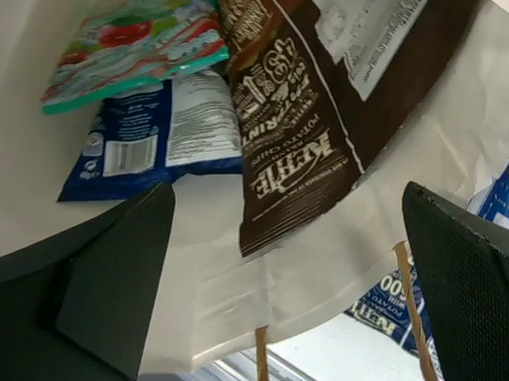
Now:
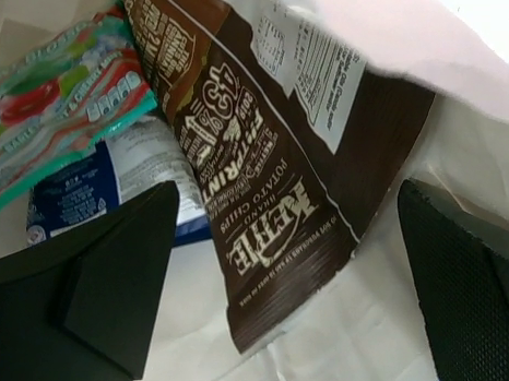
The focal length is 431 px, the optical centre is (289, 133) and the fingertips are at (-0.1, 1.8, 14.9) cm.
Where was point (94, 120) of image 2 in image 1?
[173, 59]
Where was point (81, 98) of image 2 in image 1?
[166, 41]
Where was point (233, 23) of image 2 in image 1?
[306, 7]
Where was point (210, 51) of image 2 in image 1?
[280, 27]
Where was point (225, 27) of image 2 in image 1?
[298, 10]
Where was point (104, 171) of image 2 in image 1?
[164, 106]
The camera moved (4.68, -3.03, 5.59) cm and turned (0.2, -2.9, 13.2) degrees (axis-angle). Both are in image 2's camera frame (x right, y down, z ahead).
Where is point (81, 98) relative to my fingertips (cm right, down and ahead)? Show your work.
Match in image 1: (166, 41)
Lens distortion: small
Corrected for the turn = (166, 41) rotated by (-0.2, 2.9, -13.2) degrees = (172, 71)
Disparity in x = 172 - 81 = 91 px
Pixels from centre = 172 - 289 = -117 px
Depth = (focal length * move right - pixels from centre * move ahead) / disparity = (431 * 4.68 - (-117) * 5.59) / 91 = (2017.08 - (-654.03)) / 91 = 2671.11 / 91 = 29.4 cm
Right of the camera ~ -14.3 cm
Down from the camera ~ -2.4 cm
Offset = (right, down, depth) - fingertips = (-14.3, -2.4, 29.4) - (-0.1, 1.8, 14.9) = (-14.2, -4.2, 14.5) cm
If I closed now, would that point be between the fingertips? no
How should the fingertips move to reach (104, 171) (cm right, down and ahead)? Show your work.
Match in image 1: (164, 106)
Lens distortion: small
Corrected for the turn = (164, 106) rotated by (-0.2, 2.9, -13.2) degrees = (185, 134)
Disparity in x = 185 - 104 = 81 px
Pixels from centre = 185 - 289 = -104 px
Depth = (focal length * move right - pixels from centre * move ahead) / disparity = (431 * 4.68 - (-104) * 5.59) / 81 = (2017.08 - (-581.36)) / 81 = 2598.44 / 81 = 32.1 cm
Right of the camera = (x - centre x) * depth / focal length = (104 - 289) * 32.1 / 431 = -13.8 cm
Down from the camera = (y - centre y) * depth / focal length = (171 - 133) * 32.1 / 431 = 2.8 cm
Offset = (right, down, depth) - fingertips = (-13.8, 2.8, 32.1) - (-0.1, 1.8, 14.9) = (-13.7, 1.0, 17.2) cm
If I closed now, would that point be between the fingertips? no
